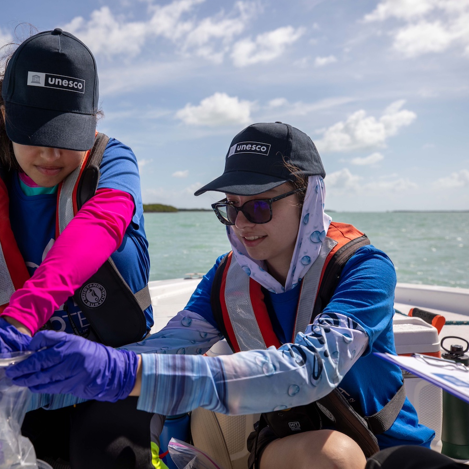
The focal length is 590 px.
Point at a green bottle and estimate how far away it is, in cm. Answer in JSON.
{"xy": [457, 413], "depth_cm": 122.9}
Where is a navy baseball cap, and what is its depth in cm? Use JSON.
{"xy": [266, 159], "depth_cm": 97.5}
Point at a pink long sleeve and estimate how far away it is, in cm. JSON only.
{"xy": [72, 257], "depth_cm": 82.5}
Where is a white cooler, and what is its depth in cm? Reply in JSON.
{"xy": [414, 384], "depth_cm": 127.0}
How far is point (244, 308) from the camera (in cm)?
102.7
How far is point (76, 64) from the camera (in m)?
0.92
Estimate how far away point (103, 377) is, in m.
0.69
